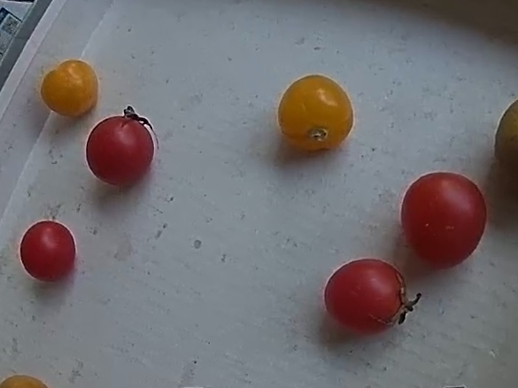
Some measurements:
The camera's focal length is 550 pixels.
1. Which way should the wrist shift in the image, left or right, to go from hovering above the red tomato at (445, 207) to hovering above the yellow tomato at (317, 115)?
Left.
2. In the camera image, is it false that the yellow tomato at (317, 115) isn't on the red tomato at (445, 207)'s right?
No.
